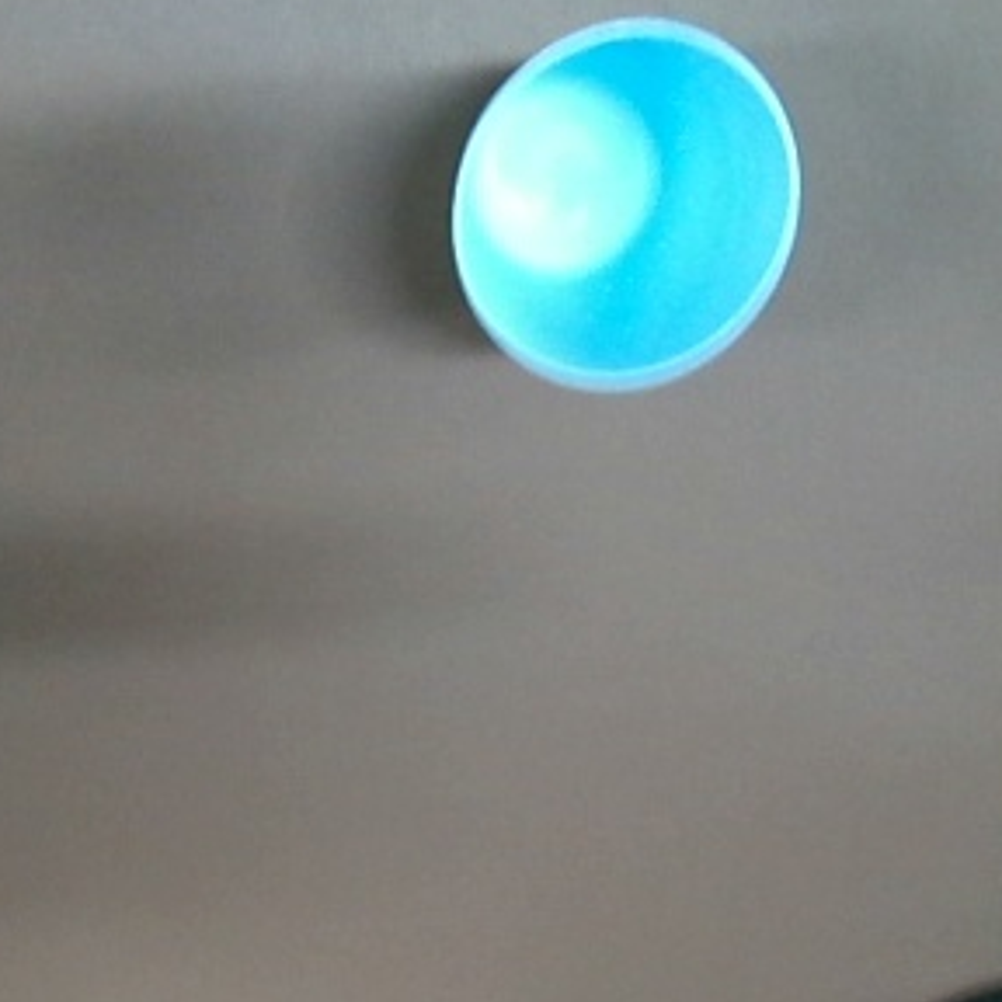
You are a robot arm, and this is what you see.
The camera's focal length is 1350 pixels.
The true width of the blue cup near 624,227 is 3.3 inches.
